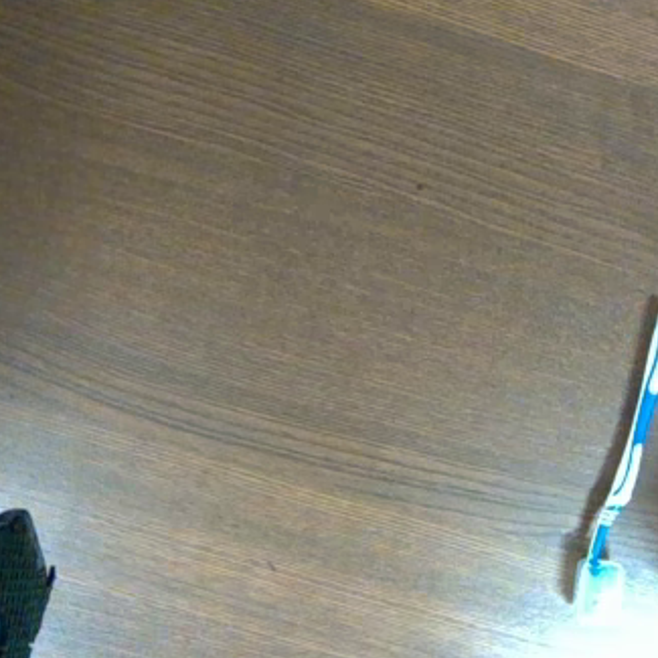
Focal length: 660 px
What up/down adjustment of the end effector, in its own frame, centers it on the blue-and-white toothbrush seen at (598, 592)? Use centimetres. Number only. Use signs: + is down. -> 25.0
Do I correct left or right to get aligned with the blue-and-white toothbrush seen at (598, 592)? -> right
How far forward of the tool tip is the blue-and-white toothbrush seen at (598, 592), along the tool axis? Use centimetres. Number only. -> 20.6
